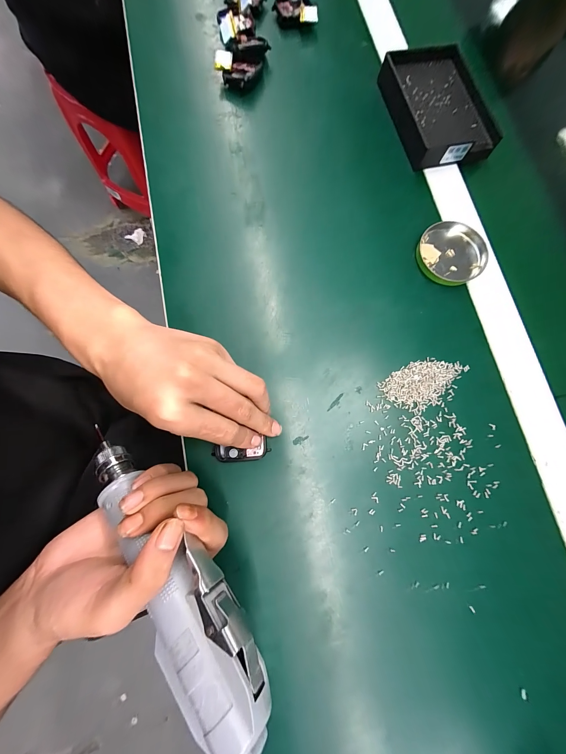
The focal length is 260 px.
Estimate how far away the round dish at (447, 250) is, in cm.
26.0
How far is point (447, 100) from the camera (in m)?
0.28
